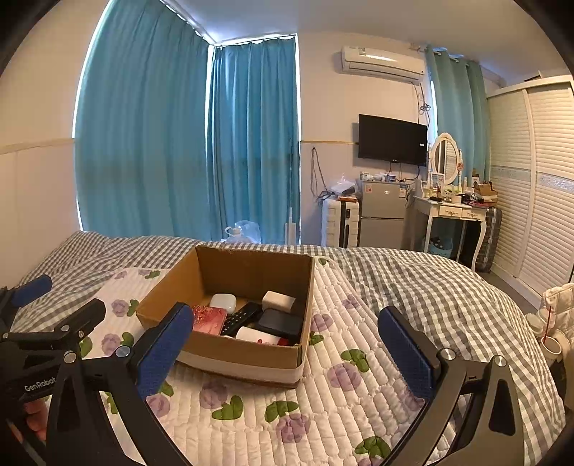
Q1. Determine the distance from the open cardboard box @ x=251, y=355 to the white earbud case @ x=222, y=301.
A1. Approximately 17.7 cm.

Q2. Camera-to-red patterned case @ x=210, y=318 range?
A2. 32.0 cm, roughly.

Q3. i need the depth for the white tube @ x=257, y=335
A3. It's about 29.0 cm away.

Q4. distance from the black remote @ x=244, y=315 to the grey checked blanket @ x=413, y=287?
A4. Around 31.2 cm.

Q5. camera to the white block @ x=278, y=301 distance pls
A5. The white block @ x=278, y=301 sits about 33.6 cm away.

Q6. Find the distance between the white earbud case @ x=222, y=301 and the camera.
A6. Its depth is about 37.0 cm.

